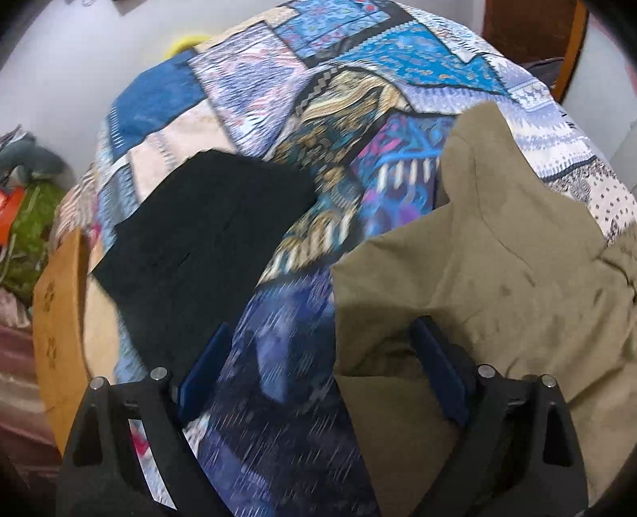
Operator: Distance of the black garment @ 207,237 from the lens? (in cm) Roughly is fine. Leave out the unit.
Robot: 23
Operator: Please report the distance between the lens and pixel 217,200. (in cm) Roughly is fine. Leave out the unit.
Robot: 24
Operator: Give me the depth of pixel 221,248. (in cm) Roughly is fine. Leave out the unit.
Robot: 22
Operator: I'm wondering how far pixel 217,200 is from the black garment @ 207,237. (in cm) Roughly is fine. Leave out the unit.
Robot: 4
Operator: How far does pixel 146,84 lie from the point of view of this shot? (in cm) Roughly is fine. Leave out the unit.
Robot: 30
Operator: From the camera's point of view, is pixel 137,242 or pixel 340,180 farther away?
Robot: pixel 137,242
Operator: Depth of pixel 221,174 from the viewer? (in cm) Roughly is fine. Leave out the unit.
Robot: 25
